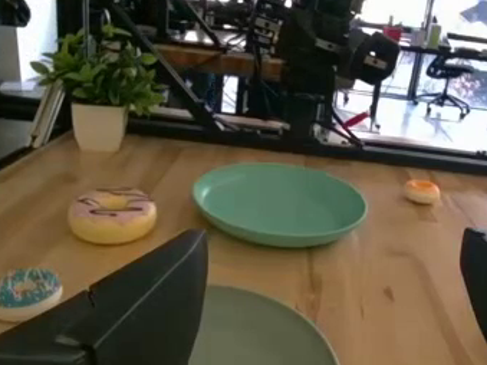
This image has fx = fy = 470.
<question>Judging by the image, how wide do you think the pink-iced donut seen at (112, 213) is? Round it.</question>
<answer>8 cm</answer>
<question>Depth to the pink-iced donut seen at (112, 213), please. Round it.</question>
<answer>44 cm</answer>
